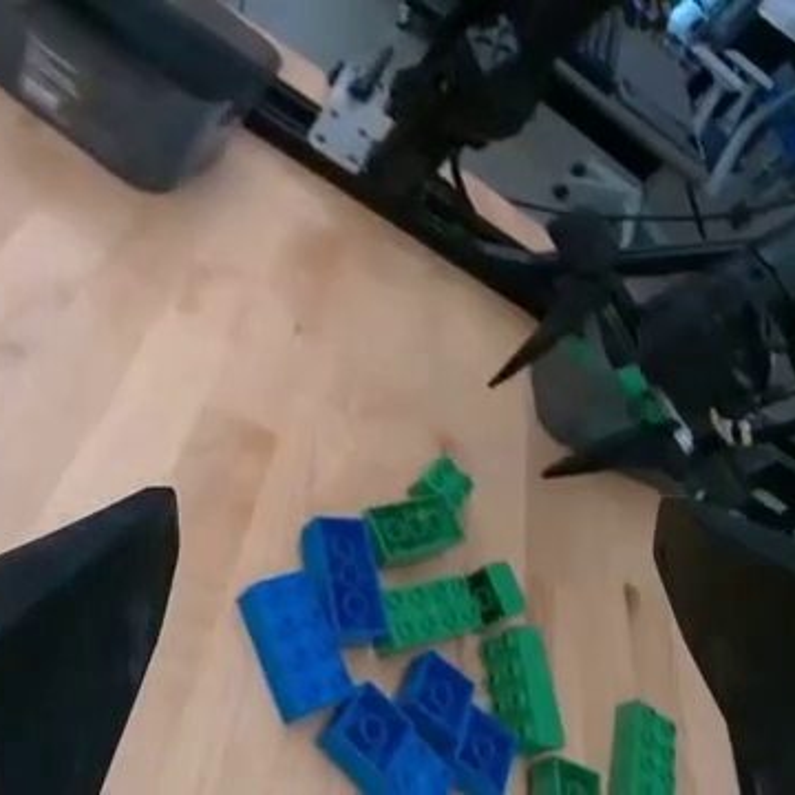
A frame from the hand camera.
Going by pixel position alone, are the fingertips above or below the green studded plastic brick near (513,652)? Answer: above
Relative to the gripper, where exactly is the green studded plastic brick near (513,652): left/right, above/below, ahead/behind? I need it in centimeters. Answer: 7.2 right, then 20.9 down, then 22.9 forward
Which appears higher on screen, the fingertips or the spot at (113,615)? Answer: the fingertips
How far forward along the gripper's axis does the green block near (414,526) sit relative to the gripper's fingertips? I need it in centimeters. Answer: 27.1
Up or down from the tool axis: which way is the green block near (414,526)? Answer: down
